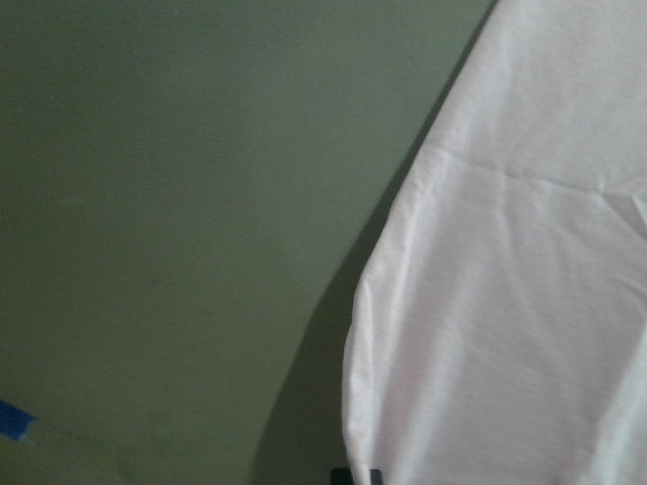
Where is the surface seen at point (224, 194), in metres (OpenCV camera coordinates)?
(-0.036, -0.019, 0.172)

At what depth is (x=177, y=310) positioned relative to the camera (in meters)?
0.169

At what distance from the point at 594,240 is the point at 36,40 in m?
0.221

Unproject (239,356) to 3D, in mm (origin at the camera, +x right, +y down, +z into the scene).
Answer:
(-30, 40, 168)

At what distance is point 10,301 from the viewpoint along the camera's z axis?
0.167m

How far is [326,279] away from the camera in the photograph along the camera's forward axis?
0.562 ft

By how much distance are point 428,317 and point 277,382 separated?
0.059 meters

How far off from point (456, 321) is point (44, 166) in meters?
0.160

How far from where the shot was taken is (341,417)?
16.8cm

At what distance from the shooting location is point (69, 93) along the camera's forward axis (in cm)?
17.2

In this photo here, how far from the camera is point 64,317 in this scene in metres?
0.167

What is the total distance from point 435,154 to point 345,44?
5.3cm

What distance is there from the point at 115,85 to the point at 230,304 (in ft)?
0.299

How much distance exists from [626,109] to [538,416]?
0.121 metres

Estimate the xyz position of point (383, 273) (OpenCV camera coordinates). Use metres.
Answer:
(0.022, 0.010, 0.172)

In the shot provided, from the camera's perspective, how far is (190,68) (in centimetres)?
17.4

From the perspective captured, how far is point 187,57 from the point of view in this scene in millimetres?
174

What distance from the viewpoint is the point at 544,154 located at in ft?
0.584
